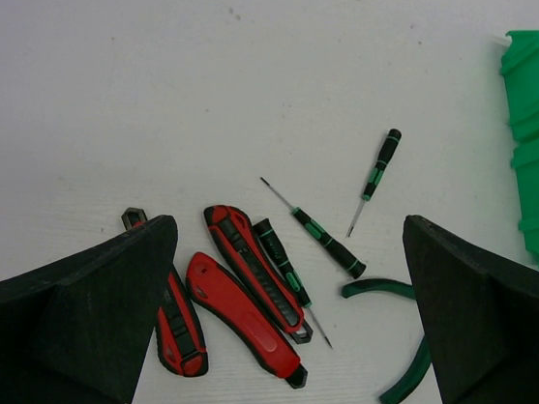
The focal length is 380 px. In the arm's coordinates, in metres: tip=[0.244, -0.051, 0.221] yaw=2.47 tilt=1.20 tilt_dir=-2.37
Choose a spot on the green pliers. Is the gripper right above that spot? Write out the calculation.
Green pliers: pixel (407, 384)
Spot straight below the gripper: (225, 265)
Offset right in the image ≈ 0.190 m
Offset up in the image ≈ -0.115 m
Image right, in the arm's axes = (cos(yaw), sin(yaw)) = (cos(2.47), sin(2.47)) = (-0.783, 0.622)
Image up, in the arm's axes = (-sin(yaw), cos(yaw)) = (-0.622, -0.783)
Move = offset right × image right + offset up × image up = 0.190 × (-0.783, 0.622) + (-0.115) × (-0.622, -0.783) = (-0.077, 0.208) m
New position = tip + move = (0.244, -0.051) + (-0.077, 0.208) = (0.167, 0.157) m
Distance to move = √((-0.077)² + 0.208²) = 0.222 m
Lined up (within 0.02 m)? 0.222 ≥ 0.02, so no
